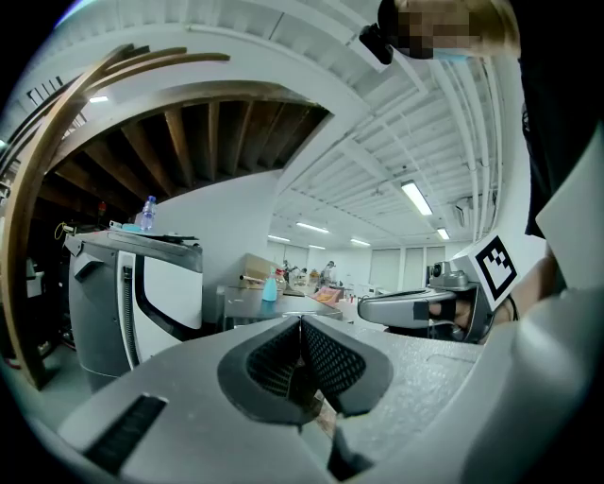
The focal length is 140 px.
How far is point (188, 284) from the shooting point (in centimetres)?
53.8

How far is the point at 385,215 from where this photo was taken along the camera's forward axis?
346.5cm

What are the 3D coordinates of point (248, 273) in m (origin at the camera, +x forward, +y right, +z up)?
(1.732, -0.683, -0.421)

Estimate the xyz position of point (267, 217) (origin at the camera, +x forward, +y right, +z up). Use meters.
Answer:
(2.194, -0.545, 0.365)

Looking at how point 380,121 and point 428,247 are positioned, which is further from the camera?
point 428,247

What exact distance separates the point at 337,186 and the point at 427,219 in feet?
8.156

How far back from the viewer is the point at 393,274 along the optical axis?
4.783 m

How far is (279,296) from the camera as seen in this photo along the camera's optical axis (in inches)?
36.71

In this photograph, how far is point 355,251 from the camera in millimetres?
5397

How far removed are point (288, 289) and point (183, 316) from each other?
113.5 cm

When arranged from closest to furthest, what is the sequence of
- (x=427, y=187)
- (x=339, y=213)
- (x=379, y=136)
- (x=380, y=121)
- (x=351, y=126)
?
(x=380, y=121), (x=351, y=126), (x=379, y=136), (x=427, y=187), (x=339, y=213)

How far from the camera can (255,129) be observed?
1162 mm

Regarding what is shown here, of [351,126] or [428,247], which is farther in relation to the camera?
[428,247]

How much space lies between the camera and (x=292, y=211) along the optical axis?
4.298 m

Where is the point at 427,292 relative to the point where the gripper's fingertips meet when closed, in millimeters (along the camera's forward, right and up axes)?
(18, 137, -7)

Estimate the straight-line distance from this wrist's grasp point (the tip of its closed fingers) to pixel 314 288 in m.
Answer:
5.107

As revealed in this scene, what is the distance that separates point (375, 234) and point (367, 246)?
619 millimetres

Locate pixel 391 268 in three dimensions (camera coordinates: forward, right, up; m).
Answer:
(4.889, 3.431, -1.080)

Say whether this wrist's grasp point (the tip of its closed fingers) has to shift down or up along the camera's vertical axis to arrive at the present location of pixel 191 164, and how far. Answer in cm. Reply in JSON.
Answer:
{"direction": "up", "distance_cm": 89.3}

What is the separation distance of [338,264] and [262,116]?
496.6 cm

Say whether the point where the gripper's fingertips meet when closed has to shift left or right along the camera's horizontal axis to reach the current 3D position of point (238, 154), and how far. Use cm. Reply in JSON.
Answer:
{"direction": "left", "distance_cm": 71.3}

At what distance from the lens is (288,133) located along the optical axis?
1.352 metres

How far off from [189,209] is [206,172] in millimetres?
528

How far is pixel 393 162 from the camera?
5.757 ft

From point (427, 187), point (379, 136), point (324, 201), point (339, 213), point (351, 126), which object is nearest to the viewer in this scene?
point (351, 126)

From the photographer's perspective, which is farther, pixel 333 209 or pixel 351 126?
pixel 333 209

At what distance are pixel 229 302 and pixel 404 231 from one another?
17.337 feet
